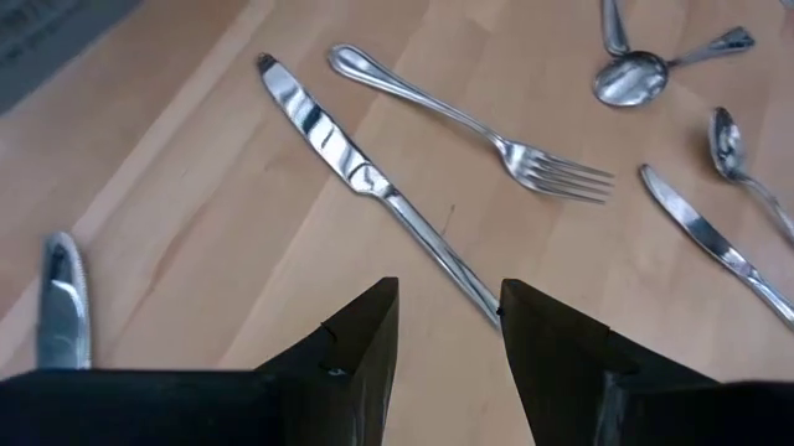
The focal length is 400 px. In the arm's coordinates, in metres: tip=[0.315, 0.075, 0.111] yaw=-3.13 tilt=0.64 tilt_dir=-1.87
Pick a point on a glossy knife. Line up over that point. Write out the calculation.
Glossy knife: at (361, 180)
Where the gripper would land: (372, 315)
Offset right in the image: about -0.008 m
Offset up in the image: about 0.076 m
Image right, in the arm's axes = (cos(yaw), sin(yaw)) = (cos(-3.13), sin(-3.13)) = (-1.000, -0.012)
Image up, in the arm's axes = (-sin(yaw), cos(yaw)) = (0.012, -1.000)
Move = offset right * image right + offset up * image up = -0.008 * (-1.000, -0.012) + 0.076 * (0.012, -1.000) = (0.009, -0.076) m
Target = tip + move = (0.315, 0.075) + (0.009, -0.076) = (0.324, -0.001) m
Distance to move = sqrt(0.009^2 + (-0.076)^2) = 0.077 m
Lined up before the move (within 0.02 m)? 0.077 >= 0.02, so no
